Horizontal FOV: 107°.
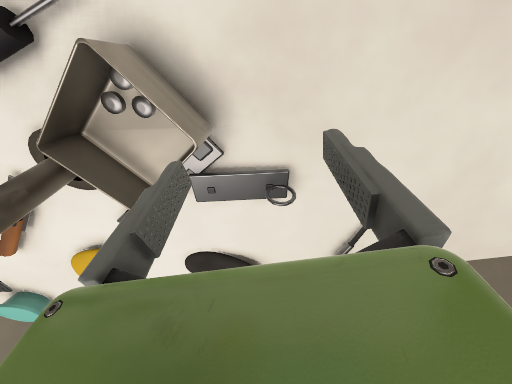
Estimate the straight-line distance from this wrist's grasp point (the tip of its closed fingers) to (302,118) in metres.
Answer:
0.138

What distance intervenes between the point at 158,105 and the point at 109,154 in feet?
0.487

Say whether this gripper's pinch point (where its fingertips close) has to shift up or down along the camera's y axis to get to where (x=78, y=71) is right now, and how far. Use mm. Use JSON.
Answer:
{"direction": "up", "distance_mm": 83}

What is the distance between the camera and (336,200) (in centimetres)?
33.1

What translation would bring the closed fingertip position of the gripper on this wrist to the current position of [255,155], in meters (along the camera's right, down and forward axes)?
(0.002, -0.028, 0.133)

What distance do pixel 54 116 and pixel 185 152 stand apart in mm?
127

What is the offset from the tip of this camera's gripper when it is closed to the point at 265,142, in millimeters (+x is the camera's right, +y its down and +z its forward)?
(16, -44, 121)

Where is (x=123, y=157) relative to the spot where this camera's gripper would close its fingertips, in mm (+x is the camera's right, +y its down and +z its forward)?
(-182, -24, 123)

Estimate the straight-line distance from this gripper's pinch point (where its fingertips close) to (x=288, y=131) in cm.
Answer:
13.3

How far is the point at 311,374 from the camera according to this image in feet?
0.101

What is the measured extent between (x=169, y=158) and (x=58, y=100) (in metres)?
0.114

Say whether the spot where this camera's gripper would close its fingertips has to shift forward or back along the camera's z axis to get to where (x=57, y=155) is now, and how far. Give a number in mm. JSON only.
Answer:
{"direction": "forward", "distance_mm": 72}

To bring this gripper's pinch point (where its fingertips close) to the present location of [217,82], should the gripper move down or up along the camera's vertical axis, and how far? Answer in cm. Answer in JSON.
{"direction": "up", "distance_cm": 10.1}

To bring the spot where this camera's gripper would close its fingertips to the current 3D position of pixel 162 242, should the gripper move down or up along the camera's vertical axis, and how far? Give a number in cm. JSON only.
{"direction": "down", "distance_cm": 5.3}

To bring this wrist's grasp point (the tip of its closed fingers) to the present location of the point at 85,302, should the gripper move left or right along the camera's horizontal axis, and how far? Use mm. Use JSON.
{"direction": "left", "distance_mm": 42}

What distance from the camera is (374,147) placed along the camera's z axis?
10.63 inches

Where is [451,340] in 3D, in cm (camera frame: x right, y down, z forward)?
(3.1, 2.4, 3.0)

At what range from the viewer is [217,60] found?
0.679ft

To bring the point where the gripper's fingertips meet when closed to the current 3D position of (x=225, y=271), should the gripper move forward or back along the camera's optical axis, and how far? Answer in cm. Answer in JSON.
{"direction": "back", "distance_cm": 9.4}

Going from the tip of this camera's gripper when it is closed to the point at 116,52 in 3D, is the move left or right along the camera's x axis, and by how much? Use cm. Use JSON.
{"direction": "left", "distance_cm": 12.1}
